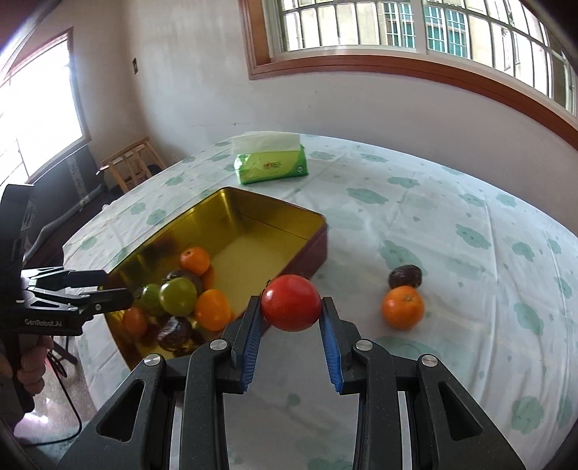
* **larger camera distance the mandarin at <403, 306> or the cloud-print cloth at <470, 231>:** The cloud-print cloth
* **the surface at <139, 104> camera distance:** 180 cm
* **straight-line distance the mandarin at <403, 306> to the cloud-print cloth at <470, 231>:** 22 cm
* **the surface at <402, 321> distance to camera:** 17 cm
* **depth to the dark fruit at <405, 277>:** 19 cm
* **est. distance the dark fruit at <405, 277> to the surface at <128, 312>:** 29 cm
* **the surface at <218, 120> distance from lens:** 118 cm
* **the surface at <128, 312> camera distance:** 18 cm
